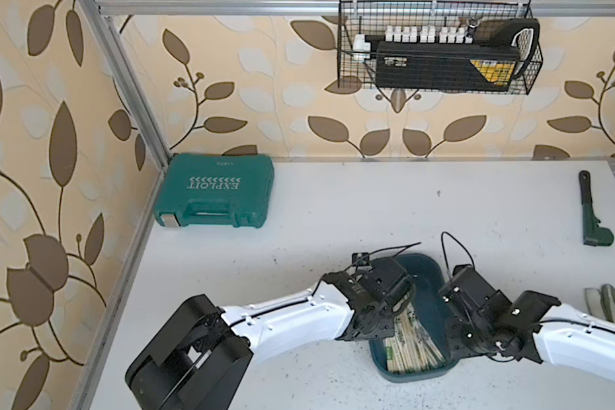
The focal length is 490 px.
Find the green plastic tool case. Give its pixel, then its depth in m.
(231, 188), 1.104 m
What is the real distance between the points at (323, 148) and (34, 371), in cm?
74.3
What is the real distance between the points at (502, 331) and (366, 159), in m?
0.727
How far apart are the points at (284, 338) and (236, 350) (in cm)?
7.5
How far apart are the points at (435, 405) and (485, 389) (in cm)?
9.5
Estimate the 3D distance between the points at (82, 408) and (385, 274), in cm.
64.9
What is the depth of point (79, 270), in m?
0.927
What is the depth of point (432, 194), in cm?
116.6
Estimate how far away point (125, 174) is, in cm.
107.4
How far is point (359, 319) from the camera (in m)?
0.643
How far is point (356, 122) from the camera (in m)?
1.170
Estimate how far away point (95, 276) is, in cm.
98.1
